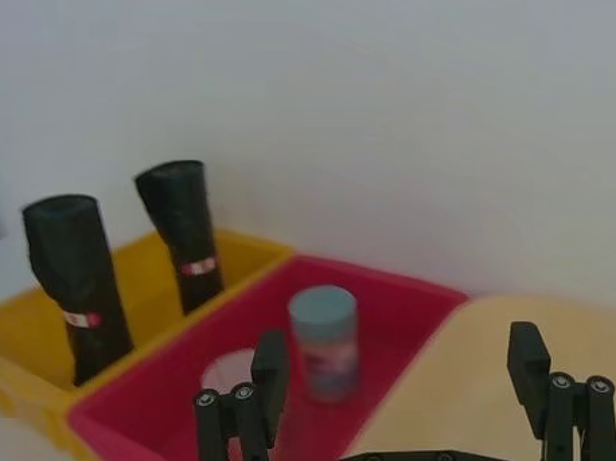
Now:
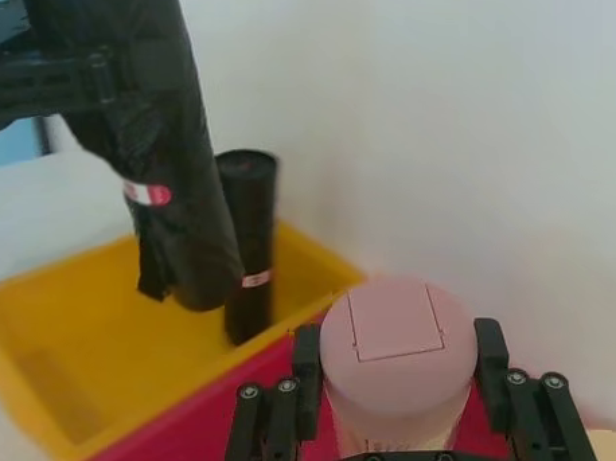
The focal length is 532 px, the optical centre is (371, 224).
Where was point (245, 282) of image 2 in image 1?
[194, 270]
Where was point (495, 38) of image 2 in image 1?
[340, 27]
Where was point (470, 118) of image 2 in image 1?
[339, 92]
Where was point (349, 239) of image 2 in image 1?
[276, 225]
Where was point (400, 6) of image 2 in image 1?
[270, 22]
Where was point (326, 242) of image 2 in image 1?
[259, 235]
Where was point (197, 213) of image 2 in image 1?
moved
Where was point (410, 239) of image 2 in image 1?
[322, 206]
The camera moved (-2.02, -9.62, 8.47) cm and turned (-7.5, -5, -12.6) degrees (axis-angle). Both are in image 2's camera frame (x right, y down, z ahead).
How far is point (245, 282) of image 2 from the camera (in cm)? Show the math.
In image 1: (194, 270)
Lens distortion: small
With the camera's turn undone = (194, 270) rotated by (7.5, 5, 12.6) degrees = (246, 167)
Shift in y = 167 - 282 = -115 px
Pixels from centre = 167 - 224 = -57 px
Depth = (focal length * move down - pixels from centre * move ahead) / shift = (532 * (-9.62) - (-57) * 8.47) / (-115) = (-5117.84 - (-482.79)) / (-115) = -4635.05 / (-115) = 40.3 cm
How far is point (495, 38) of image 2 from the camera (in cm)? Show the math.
In image 1: (340, 27)
Lens distortion: small
With the camera's turn undone = (340, 27) rotated by (7.5, 5, 12.6) degrees = (440, -54)
Shift in y = -54 - 38 = -92 px
Pixels from centre = -54 - 224 = -278 px
Depth = (focal length * move down - pixels from centre * move ahead) / shift = (532 * (-9.62) - (-278) * 8.47) / (-92) = (-5117.84 - (-2354.66)) / (-92) = -2763.18 / (-92) = 30.0 cm
